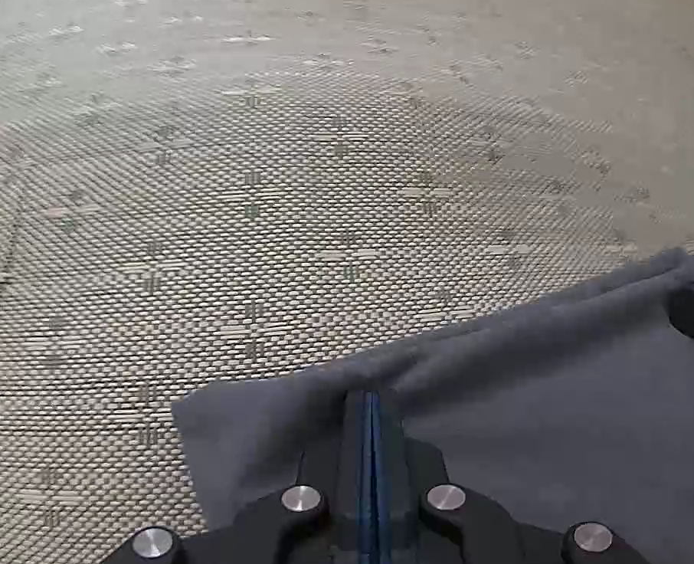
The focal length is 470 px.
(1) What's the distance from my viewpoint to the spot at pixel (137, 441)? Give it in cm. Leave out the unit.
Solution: 11.5
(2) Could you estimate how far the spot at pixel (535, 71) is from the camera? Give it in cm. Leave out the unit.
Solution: 23.2
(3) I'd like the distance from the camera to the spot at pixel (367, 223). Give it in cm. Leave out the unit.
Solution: 16.1
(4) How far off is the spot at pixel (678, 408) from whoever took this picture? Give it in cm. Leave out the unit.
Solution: 14.1
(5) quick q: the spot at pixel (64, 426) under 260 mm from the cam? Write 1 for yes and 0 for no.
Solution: 1
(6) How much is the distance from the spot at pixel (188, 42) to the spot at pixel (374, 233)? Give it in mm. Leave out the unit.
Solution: 125
